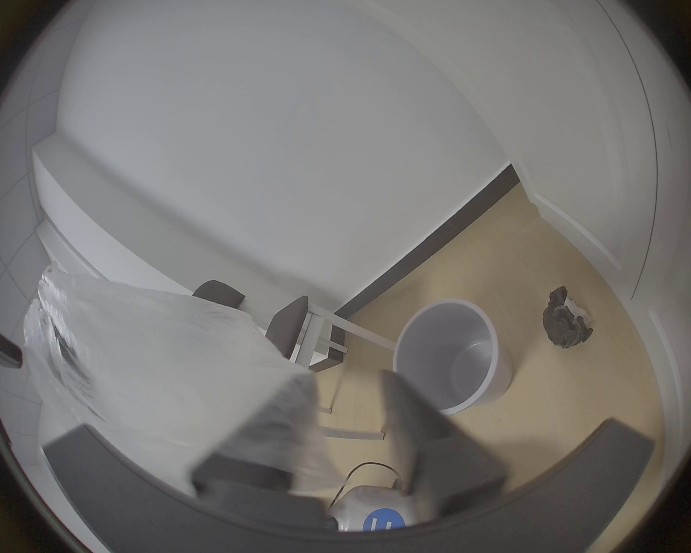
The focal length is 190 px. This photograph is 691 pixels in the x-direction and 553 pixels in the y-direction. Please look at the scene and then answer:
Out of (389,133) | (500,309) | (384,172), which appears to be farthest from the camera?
(384,172)

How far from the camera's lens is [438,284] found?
70.6cm

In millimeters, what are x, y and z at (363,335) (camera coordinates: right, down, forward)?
(63, 199, 635)

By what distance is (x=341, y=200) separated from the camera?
26.58 inches

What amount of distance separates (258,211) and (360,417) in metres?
0.933

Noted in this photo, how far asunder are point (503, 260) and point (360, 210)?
0.529 m

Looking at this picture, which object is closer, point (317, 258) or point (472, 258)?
point (472, 258)

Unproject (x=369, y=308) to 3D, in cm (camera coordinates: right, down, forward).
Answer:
(12.9, 17.6, 102.9)

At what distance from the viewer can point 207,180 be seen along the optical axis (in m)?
0.621

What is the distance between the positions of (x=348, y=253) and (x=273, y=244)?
340mm

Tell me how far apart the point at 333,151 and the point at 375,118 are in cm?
17.0

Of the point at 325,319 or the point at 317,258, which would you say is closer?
the point at 325,319

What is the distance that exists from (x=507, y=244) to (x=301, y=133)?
0.766m

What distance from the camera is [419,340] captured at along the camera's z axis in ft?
1.410

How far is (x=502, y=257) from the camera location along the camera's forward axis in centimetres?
51.3

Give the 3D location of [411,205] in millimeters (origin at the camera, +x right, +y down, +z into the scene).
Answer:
(248, -265, 667)

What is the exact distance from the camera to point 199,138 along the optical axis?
50.4 cm

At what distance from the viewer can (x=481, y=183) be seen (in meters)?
0.572

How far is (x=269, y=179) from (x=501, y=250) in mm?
850

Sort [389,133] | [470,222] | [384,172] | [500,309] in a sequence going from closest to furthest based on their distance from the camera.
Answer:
[500,309], [389,133], [384,172], [470,222]

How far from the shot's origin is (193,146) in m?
0.521

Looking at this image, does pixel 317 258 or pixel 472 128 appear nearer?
pixel 472 128

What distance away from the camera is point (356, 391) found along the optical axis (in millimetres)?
765
